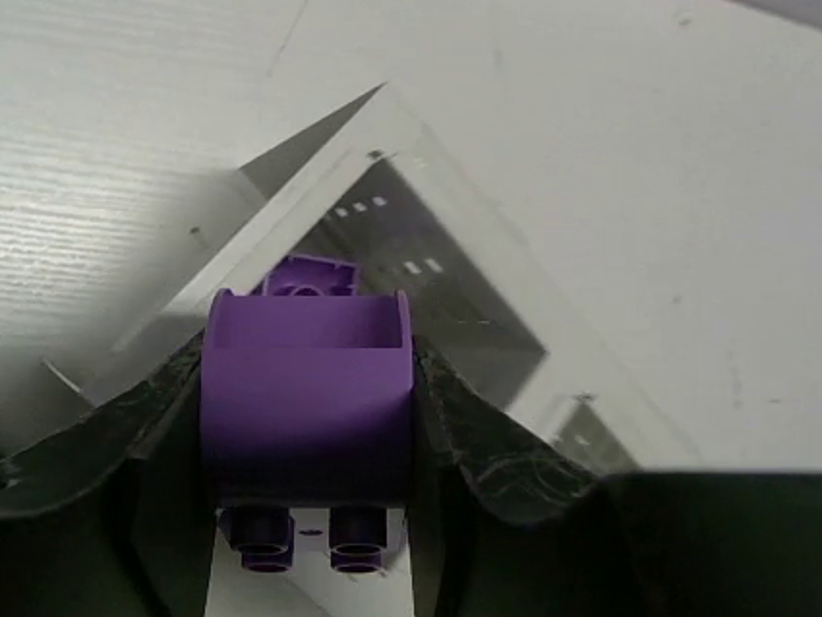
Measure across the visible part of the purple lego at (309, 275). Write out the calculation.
Real size ≈ 2.1 cm
Edges: (267, 275), (356, 275)
Size in pixels = 356 - 267 = 89 px
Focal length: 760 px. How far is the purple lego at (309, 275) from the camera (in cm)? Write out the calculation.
Depth = focal length × real size / size in pixels = 760 × 2.1 / 89 = 17.9 cm
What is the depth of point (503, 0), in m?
0.374
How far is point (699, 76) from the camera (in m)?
0.428
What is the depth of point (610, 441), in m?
0.222
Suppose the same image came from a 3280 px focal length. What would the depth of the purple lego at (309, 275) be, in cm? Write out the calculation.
Depth = focal length × real size / size in pixels = 3280 × 2.1 / 89 = 77.4 cm
